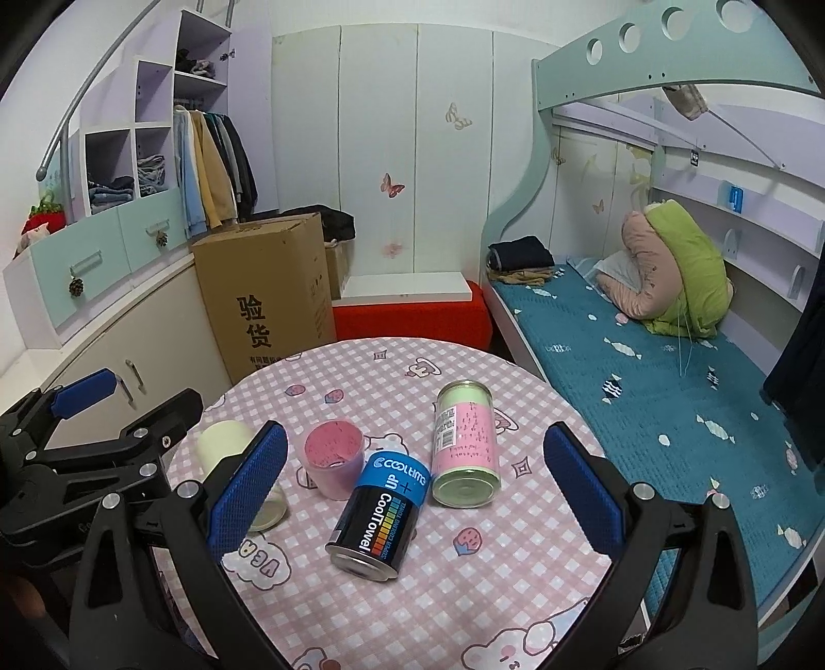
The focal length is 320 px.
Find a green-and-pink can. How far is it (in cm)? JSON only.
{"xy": [465, 450], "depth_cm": 28.1}
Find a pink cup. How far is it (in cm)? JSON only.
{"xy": [330, 454], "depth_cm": 27.8}
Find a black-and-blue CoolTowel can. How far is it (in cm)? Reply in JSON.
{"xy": [370, 538], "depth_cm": 20.8}
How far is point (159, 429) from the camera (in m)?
0.097
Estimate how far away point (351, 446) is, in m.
0.287
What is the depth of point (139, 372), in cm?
69.1
